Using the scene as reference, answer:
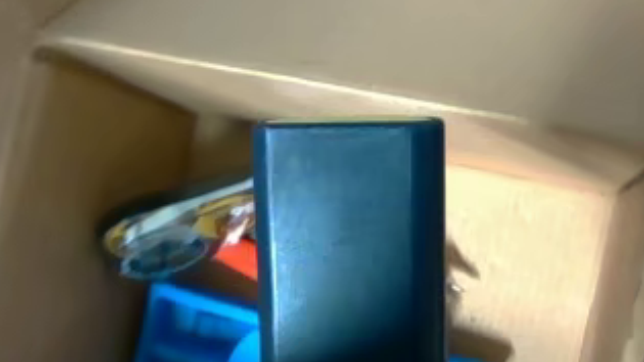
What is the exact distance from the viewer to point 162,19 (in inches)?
8.15

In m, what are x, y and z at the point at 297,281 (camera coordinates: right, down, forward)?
(-0.003, 0.012, 0.082)

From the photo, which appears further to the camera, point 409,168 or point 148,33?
point 148,33

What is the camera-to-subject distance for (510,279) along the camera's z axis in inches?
9.99

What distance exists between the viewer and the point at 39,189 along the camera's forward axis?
0.741 feet

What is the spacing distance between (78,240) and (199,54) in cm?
9.6

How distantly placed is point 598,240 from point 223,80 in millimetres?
150

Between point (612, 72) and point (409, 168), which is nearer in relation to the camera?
point (409, 168)

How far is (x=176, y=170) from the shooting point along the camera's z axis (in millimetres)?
296

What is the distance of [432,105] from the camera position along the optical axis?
0.17 metres

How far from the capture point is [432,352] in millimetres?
81

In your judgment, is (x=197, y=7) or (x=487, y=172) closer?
(x=197, y=7)

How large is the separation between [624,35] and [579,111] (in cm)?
3.8

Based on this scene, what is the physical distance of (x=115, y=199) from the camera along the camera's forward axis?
10.31 inches

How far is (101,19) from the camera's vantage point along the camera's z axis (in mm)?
210

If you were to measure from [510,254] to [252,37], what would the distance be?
13.1cm

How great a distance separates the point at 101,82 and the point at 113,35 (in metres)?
0.04

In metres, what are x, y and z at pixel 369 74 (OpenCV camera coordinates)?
(0.013, -0.029, 0.181)

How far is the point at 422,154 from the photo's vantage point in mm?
79

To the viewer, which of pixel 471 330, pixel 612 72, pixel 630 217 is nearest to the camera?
pixel 612 72

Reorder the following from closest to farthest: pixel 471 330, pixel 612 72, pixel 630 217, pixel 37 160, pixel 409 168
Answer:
pixel 409 168 → pixel 612 72 → pixel 630 217 → pixel 37 160 → pixel 471 330

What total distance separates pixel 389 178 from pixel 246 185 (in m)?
0.17

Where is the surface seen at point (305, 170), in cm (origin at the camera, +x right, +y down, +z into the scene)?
(-0.2, -0.1, 8.1)
